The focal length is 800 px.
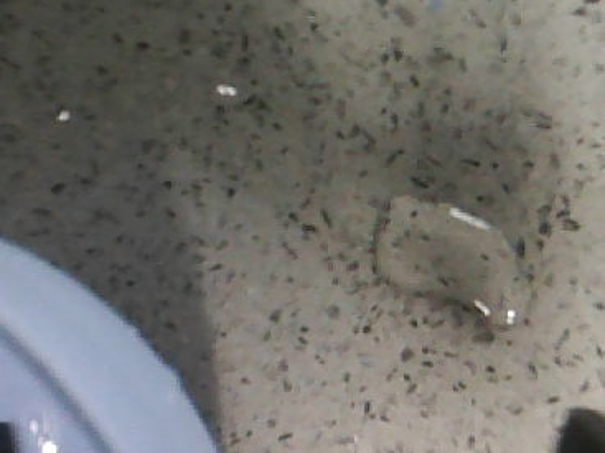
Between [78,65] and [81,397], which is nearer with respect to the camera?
[81,397]

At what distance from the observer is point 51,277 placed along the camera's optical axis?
138 millimetres

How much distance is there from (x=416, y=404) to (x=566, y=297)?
0.036 meters

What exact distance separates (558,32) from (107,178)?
0.093 m

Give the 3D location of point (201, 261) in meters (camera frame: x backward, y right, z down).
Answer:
(-0.167, -0.021, 0.007)

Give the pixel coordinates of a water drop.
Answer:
(445, 262)

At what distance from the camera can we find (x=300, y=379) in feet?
0.537

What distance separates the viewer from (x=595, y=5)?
5.87 inches

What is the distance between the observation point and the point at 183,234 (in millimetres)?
166

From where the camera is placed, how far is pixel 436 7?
154 millimetres

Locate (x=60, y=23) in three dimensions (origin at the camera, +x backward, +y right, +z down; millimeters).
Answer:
(-169, -50, -42)

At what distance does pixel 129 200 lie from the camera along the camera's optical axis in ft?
0.551

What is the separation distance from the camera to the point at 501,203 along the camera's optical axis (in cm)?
15.4

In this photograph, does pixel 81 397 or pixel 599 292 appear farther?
pixel 599 292

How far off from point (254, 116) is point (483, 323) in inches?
2.40

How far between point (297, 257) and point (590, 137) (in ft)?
0.196

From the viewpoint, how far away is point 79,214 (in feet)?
0.559
